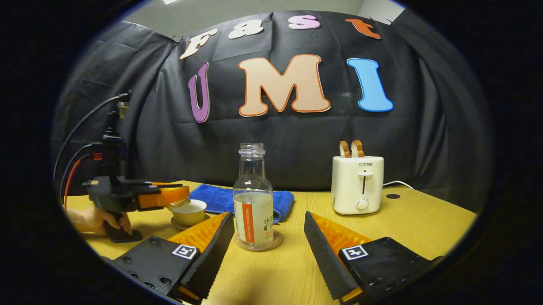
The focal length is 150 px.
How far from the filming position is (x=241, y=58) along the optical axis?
602 mm

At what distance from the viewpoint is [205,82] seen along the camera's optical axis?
540mm

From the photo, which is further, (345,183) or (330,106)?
(330,106)

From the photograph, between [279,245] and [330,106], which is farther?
[330,106]

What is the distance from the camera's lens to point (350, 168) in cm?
31.7

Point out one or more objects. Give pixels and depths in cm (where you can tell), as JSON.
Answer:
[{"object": "round coaster", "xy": [274, 242], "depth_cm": 23.6}, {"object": "pale teacup", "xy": [190, 211], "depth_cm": 24.9}, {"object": "white toaster", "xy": [357, 184], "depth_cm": 30.7}, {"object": "wooden table", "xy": [421, 222]}, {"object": "clear water bottle", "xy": [253, 198]}]

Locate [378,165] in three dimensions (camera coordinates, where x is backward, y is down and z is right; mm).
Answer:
(-285, 35, 254)

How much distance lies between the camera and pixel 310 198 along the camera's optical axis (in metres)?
0.514

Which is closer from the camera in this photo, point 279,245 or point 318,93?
point 279,245

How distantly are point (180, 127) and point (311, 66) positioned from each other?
733 millimetres

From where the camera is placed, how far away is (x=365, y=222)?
10.71 inches

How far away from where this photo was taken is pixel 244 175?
22.4 cm

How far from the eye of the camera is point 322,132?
542 millimetres

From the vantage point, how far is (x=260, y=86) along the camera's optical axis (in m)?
0.578

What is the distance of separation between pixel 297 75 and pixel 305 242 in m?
0.644

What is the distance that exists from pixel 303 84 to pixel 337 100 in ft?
0.511

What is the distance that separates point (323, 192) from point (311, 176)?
0.315 ft

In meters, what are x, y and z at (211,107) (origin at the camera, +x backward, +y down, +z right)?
(-0.667, -0.252, -0.299)
